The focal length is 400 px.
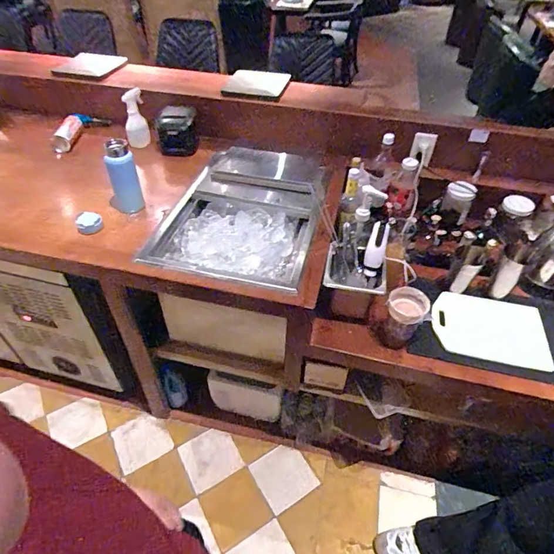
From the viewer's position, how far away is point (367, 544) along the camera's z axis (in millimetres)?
1330

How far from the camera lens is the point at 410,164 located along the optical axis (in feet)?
4.46

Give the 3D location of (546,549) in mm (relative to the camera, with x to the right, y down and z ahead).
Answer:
(801, 811, 1178)

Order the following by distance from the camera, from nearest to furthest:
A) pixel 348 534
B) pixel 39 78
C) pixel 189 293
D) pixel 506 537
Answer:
pixel 189 293 → pixel 506 537 → pixel 348 534 → pixel 39 78

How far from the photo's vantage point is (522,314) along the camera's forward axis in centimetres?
113.1

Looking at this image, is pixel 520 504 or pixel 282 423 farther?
pixel 282 423

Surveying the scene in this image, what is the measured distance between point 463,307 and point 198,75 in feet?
4.07

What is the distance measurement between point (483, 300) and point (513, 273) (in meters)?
0.11

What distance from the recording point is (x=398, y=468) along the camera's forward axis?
1491 millimetres

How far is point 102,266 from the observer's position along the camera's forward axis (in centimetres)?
106.1

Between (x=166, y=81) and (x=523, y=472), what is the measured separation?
6.171 feet

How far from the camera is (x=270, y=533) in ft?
4.47

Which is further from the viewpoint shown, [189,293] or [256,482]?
[256,482]

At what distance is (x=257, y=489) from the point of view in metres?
1.45

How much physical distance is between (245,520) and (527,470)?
0.95 metres

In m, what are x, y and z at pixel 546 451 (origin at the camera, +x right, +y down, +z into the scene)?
(0.846, 0.546, 1.243)

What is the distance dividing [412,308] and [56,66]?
5.851 ft

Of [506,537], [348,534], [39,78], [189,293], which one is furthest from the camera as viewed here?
[39,78]

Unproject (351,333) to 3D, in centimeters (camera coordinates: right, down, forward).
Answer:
(20.9, 15.8, 110.7)

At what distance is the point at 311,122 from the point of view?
1504 mm

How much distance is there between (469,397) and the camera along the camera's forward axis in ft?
3.73

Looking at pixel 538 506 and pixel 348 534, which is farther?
pixel 348 534

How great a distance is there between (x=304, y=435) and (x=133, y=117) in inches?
53.87
